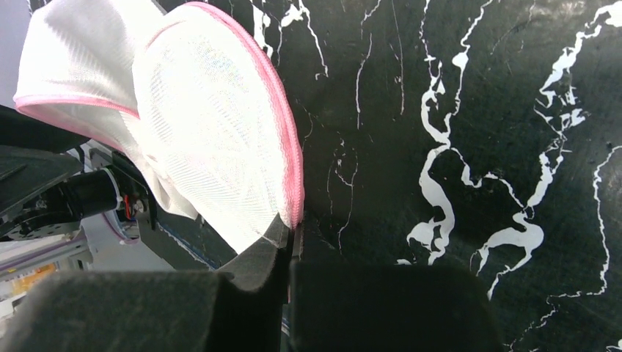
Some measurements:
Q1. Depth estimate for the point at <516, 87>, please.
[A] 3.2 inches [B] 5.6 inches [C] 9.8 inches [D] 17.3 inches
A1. [B] 5.6 inches

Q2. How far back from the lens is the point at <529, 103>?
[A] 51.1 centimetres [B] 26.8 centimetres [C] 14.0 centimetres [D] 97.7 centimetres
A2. [C] 14.0 centimetres

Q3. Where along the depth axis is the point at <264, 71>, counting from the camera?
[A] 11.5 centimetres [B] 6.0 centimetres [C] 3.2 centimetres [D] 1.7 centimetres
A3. [A] 11.5 centimetres

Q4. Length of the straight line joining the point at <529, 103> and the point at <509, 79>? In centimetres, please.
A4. 1.4 centimetres

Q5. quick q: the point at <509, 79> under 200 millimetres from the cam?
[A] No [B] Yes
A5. [B] Yes

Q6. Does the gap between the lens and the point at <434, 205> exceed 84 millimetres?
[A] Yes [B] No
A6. [A] Yes

